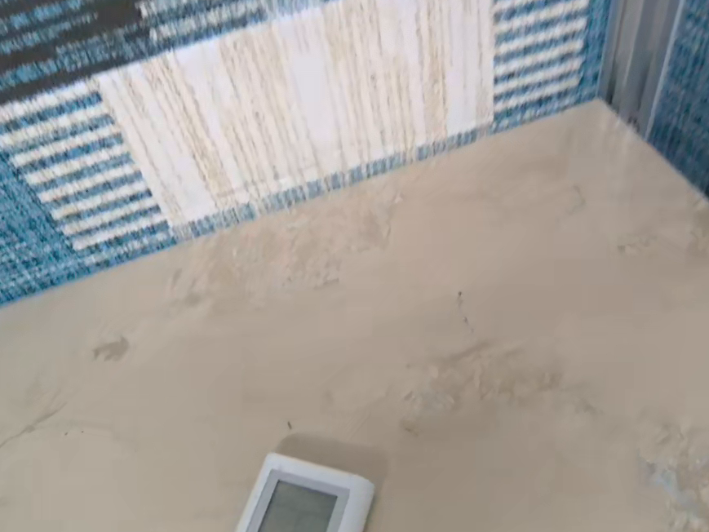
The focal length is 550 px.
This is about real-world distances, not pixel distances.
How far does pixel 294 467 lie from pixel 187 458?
0.067 m

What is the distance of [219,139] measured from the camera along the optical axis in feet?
1.273

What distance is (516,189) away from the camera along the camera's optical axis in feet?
1.219

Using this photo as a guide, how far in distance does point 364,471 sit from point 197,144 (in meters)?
0.238

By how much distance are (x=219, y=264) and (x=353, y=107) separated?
139 millimetres

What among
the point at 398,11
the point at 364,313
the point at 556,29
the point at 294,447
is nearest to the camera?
the point at 294,447

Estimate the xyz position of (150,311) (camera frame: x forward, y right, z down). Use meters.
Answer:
(0.355, -0.131, 0.029)

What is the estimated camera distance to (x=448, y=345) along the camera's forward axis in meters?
0.301

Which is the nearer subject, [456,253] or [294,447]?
[294,447]

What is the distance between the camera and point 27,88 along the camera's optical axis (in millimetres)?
340

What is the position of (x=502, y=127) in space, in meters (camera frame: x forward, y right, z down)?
(0.438, 0.115, -0.098)

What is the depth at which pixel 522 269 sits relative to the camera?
0.327m

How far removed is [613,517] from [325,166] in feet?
0.949

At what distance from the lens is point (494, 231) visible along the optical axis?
13.79 inches

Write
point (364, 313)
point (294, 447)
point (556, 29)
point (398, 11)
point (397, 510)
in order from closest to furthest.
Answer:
point (397, 510), point (294, 447), point (364, 313), point (398, 11), point (556, 29)

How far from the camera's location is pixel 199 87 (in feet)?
1.193

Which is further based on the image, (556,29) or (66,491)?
(556,29)

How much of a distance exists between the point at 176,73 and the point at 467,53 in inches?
7.65

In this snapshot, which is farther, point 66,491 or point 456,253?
point 456,253

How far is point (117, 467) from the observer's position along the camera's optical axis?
0.937 feet

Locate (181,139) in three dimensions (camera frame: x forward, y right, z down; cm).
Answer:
(38.1, -11.6, -7.8)

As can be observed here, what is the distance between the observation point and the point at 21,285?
413 mm

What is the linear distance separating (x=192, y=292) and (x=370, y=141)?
0.542ft
